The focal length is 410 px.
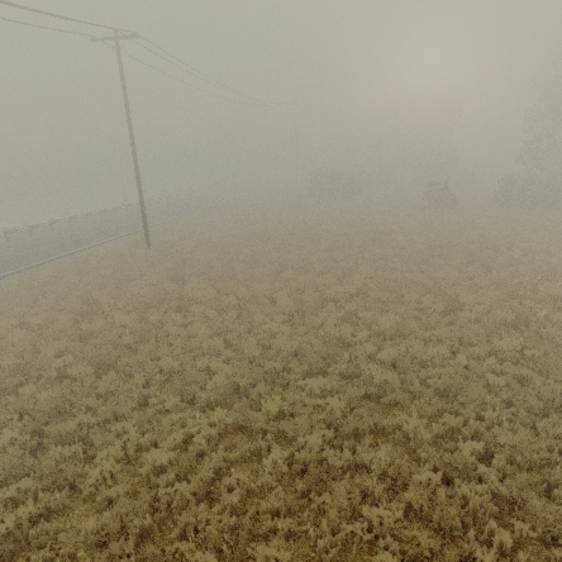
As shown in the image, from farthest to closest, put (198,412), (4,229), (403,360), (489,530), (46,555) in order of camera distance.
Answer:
1. (4,229)
2. (403,360)
3. (198,412)
4. (46,555)
5. (489,530)

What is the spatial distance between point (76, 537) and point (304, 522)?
3.71 meters

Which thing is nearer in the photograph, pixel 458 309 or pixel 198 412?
pixel 198 412

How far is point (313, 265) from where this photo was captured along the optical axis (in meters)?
19.8

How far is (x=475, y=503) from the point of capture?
6.55 metres

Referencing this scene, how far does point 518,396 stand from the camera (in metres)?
8.82

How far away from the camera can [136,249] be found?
27416 millimetres

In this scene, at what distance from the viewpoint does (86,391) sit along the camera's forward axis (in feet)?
35.5

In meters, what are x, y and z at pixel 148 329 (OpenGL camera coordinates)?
(-4.58, -1.72, -14.77)

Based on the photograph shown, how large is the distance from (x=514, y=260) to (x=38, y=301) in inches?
868

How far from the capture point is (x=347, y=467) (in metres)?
7.88

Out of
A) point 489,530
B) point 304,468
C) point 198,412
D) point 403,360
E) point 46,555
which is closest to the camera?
point 489,530

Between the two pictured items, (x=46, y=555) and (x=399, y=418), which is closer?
(x=46, y=555)

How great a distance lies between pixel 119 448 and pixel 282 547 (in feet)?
13.2

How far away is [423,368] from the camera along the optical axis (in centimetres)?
1039

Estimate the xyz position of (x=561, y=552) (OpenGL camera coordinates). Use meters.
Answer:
(4.03, -3.89, -5.44)

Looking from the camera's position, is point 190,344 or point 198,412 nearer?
point 198,412

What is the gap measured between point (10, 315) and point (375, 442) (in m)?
14.7

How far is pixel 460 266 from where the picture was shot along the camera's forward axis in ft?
62.3
